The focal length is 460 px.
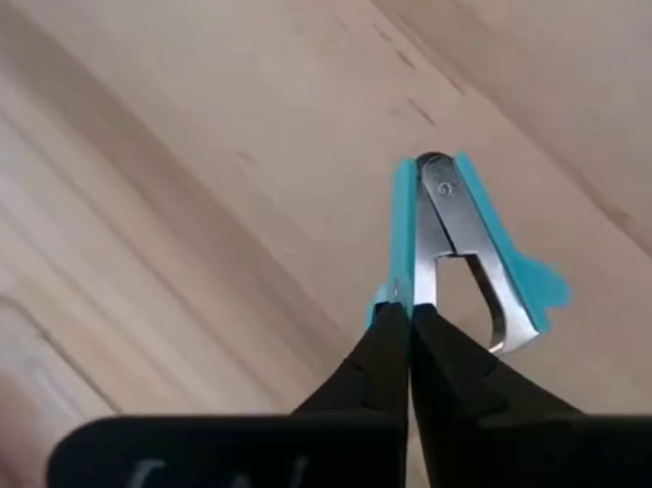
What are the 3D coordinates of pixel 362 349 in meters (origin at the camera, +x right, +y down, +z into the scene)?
(0.007, 0.018, 0.079)

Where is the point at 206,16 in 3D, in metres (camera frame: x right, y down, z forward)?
(-0.052, -0.100, 0.206)

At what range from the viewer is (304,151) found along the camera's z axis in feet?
0.659

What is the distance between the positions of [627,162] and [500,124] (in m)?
0.050

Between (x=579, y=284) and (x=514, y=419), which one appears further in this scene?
(x=579, y=284)

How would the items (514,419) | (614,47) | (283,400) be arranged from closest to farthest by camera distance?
(514,419) → (614,47) → (283,400)

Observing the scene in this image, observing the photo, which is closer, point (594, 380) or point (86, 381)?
point (594, 380)

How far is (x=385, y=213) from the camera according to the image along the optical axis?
194 millimetres

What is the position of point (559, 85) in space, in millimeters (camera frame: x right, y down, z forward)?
(90, -61, 167)

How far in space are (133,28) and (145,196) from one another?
7.7 cm

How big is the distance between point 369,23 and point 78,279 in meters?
0.191

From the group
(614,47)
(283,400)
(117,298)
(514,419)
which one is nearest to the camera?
(514,419)

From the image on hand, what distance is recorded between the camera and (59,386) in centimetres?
26.0

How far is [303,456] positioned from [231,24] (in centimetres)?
20.6

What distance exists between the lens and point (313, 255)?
0.676ft

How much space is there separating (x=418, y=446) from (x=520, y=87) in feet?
0.527

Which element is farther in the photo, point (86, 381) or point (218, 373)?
point (86, 381)

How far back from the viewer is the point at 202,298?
0.226 m

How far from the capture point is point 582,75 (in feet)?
0.539

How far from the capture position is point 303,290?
210 mm

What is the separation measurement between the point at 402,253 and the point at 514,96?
9.5 centimetres

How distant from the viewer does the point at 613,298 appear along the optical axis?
0.561 feet

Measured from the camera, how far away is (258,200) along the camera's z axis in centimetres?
21.1
